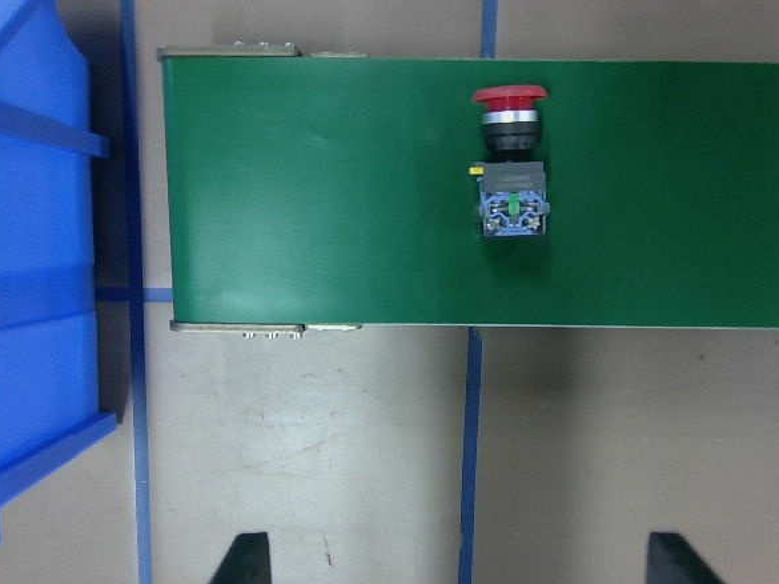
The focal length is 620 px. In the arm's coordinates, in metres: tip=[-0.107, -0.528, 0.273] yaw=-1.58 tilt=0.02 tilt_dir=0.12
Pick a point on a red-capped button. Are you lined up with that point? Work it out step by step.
Red-capped button: at (509, 96)
Going straight down, the gripper lands at: (438, 366)
Error right in the picture ≈ 0.039 m
Error up in the picture ≈ 0.164 m
Picture right, in the arm's axes = (cos(yaw), sin(yaw)) = (cos(-1.58), sin(-1.58)) = (-0.009, -1.000)
Picture up, in the arm's axes = (-sin(yaw), cos(yaw)) = (1.000, -0.009)
Move = error right × picture right + error up × picture up = 0.039 × (-0.009, -1.000) + 0.164 × (1.000, -0.009) = (0.164, -0.040) m
Goal = tip + move = (-0.107, -0.528) + (0.164, -0.040) = (0.057, -0.568) m
Length of the move = √(0.164² + (-0.040)²) = 0.169 m
Lined up (within 0.02 m)? 0.169 ≥ 0.02, so no
